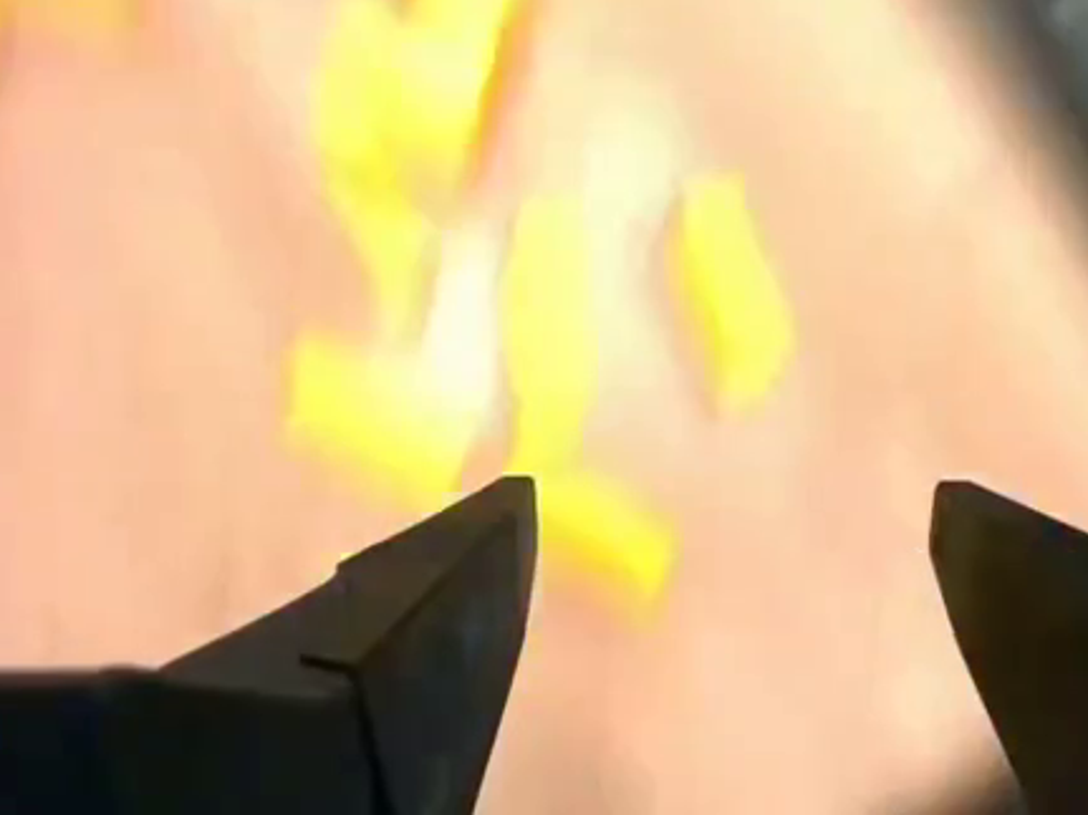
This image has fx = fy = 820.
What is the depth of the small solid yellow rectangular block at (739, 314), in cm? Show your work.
True size ≈ 9.8 cm
Edges: (694, 183), (766, 393)
Size in the image = √((766 − 694)² + (393 − 183)²) = 222 px
Depth = focal length × true size ÷ size in the image = 820 × 9.8 ÷ 222 = 36.2 cm
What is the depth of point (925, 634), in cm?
34.8
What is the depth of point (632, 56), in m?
0.366
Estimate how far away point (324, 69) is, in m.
0.342
